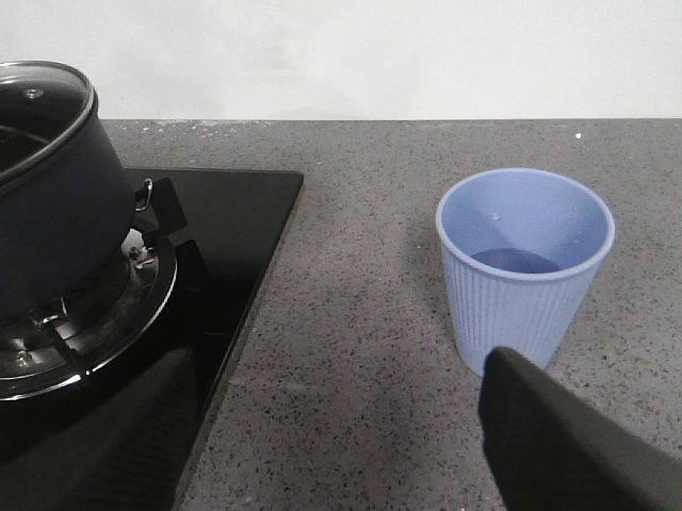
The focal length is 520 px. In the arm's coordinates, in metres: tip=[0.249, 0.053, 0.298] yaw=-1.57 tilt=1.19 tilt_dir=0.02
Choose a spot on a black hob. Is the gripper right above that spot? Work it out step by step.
Black hob: at (102, 442)
Where the gripper would land: below the image
Error right in the image ≈ -0.034 m
Error up in the image ≈ -0.028 m (measured in the arm's xy plane; from this camera angle, the point appears above the landing spot)
Image right, in the arm's axes = (cos(yaw), sin(yaw)) = (cos(-1.57), sin(-1.57)) = (0.001, -1.000)
Image up, in the arm's axes = (-sin(yaw), cos(yaw)) = (1.000, 0.001)
Move = error right × image right + error up × image up = -0.034 × (0.001, -1.000) + (-0.028) × (1.000, 0.001) = (-0.028, 0.034) m
Target = tip + move = (0.249, 0.053) + (-0.028, 0.034) = (0.221, 0.087) m
Distance to move = √((-0.028)² + 0.034²) = 0.044 m
Lined up (within 0.02 m)? 0.044 ≥ 0.02, so no
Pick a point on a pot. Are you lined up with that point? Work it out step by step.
Pot: at (67, 197)
Where the gripper would land: below the image
Error right in the image ≈ -0.156 m
Error up in the image ≈ 0.167 m
Image right, in the arm's axes = (cos(yaw), sin(yaw)) = (cos(-1.57), sin(-1.57)) = (0.001, -1.000)
Image up, in the arm's axes = (-sin(yaw), cos(yaw)) = (1.000, 0.001)
Move = error right × image right + error up × image up = -0.156 × (0.001, -1.000) + 0.167 × (1.000, 0.001) = (0.167, 0.156) m
Target = tip + move = (0.249, 0.053) + (0.167, 0.156) = (0.416, 0.209) m
Distance to move = √(0.167² + 0.156²) = 0.229 m
Lined up (within 0.02 m)? 0.229 ≥ 0.02, so no
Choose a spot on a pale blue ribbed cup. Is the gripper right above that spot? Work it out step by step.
Pale blue ribbed cup: at (526, 234)
Where the gripper would land: below the image
Error right in the image ≈ 0.094 m
Error up in the image ≈ 0.152 m
Image right, in the arm's axes = (cos(yaw), sin(yaw)) = (cos(-1.57), sin(-1.57)) = (0.001, -1.000)
Image up, in the arm's axes = (-sin(yaw), cos(yaw)) = (1.000, 0.001)
Move = error right × image right + error up × image up = 0.094 × (0.001, -1.000) + 0.152 × (1.000, 0.001) = (0.152, -0.094) m
Target = tip + move = (0.249, 0.053) + (0.152, -0.094) = (0.401, -0.041) m
Distance to move = √(0.152² + (-0.094)²) = 0.179 m
Lined up (within 0.02 m)? 0.179 ≥ 0.02, so no
